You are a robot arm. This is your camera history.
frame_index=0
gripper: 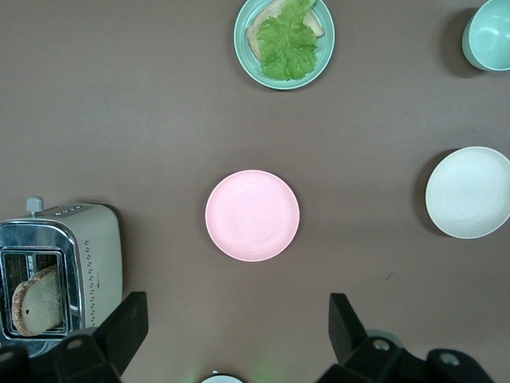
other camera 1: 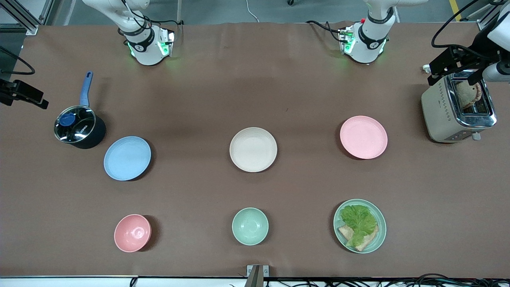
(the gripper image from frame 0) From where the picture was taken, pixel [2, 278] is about 50.5 centimeters away.
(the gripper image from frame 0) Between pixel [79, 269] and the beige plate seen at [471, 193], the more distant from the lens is the beige plate seen at [471, 193].
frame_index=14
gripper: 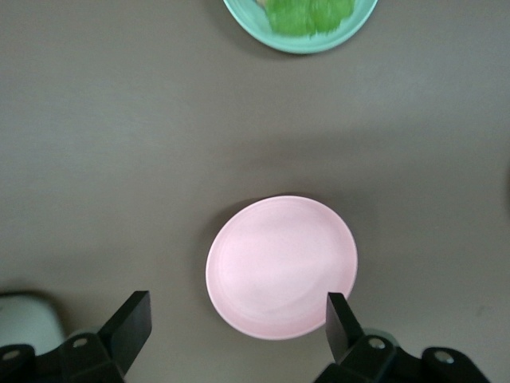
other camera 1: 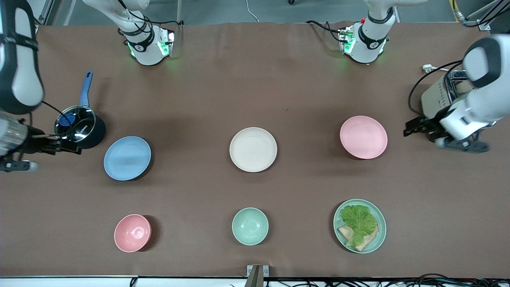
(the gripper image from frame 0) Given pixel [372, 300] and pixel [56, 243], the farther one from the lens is pixel [372, 300].
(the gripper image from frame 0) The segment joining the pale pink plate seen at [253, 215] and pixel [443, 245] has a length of 43.3 centimeters.
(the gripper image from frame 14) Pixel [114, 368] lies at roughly 8.8 centimeters from the camera.
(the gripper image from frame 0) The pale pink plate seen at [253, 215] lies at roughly 67.2 centimeters from the camera.
